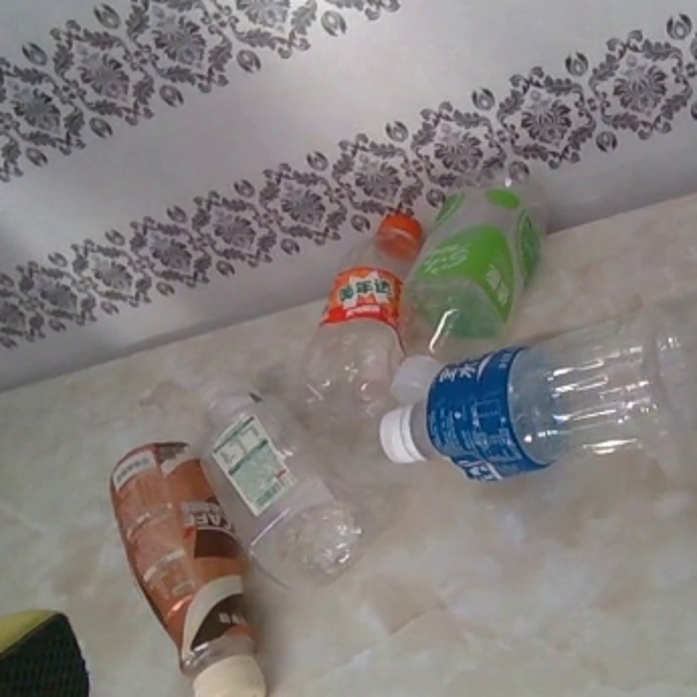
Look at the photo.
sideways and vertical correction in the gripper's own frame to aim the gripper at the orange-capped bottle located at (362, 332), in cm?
left by 6.0 / down by 12.0
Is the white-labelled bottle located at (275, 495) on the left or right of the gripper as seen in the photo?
left
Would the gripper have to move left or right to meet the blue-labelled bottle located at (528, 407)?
right
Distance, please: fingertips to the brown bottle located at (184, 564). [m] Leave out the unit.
0.359
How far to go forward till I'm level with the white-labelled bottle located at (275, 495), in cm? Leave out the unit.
25.4
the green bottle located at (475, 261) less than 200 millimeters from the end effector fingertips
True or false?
False.
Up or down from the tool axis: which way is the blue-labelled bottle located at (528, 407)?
down
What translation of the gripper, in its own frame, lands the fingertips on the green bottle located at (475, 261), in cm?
right by 0.6 / down by 7.9 / forward by 36.1
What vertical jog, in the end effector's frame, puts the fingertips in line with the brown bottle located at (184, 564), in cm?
down by 20.7
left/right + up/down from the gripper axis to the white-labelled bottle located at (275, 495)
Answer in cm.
left by 9.4 / down by 16.4
